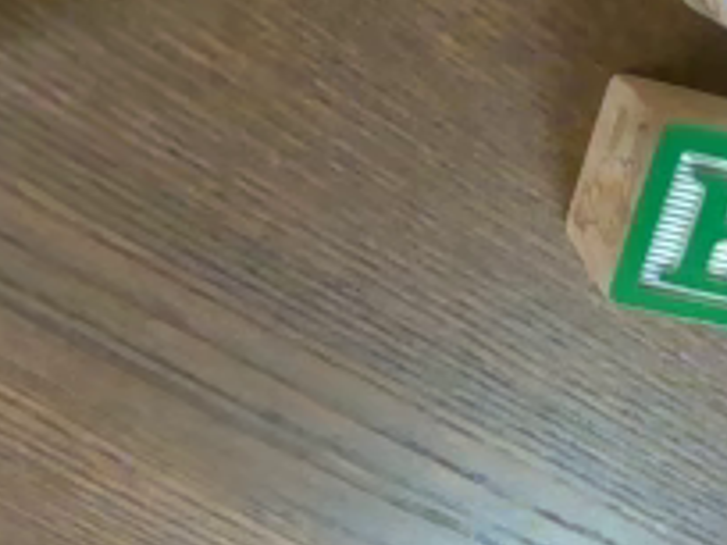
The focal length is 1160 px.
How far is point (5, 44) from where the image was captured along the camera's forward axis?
187mm

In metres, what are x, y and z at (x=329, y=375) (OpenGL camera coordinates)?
(-0.006, -0.018, -0.212)

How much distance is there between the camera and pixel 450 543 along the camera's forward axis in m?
0.226

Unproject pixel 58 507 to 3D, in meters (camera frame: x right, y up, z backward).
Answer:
(-0.056, -0.043, -0.220)

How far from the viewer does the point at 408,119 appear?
0.637ft

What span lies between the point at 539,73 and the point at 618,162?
2.3 centimetres

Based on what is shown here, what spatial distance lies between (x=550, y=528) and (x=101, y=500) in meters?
0.085

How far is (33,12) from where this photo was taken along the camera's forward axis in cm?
18.5

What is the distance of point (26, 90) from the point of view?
0.624 feet

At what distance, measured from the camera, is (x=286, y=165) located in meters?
0.197

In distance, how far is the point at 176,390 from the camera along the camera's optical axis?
212mm

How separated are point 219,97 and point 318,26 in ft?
0.067

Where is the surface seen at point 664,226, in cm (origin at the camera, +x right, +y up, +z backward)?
(4.5, 0.7, -17.0)

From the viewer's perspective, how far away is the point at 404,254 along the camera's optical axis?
20.3cm

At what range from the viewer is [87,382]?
21.1 centimetres

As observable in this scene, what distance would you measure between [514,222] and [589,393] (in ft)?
0.122

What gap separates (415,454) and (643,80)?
0.081 metres

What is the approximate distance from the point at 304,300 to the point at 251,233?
0.016 m
